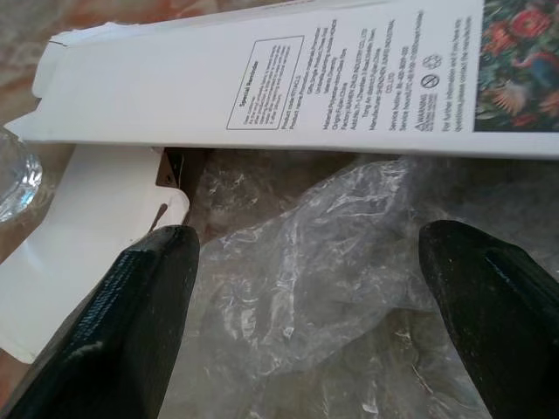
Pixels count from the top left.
Checking: how far is pixel (x=485, y=192) from my camera right now, in inches?
4.2 inches

How far is pixel (x=385, y=130) from me, looking through this camera, in inches?
4.0 inches

Next: depth of pixel (x=176, y=79) minus depth of pixel (x=376, y=237). Report lengths in inches.
2.2 inches

What depth does the camera see pixel (x=325, y=52) at, in inches?
4.9 inches

Need depth of pixel (x=383, y=106) from the camera. Report lengths in inches.
4.2 inches

What is the distance between the camera and pixel (x=349, y=34), in inches?
4.9 inches

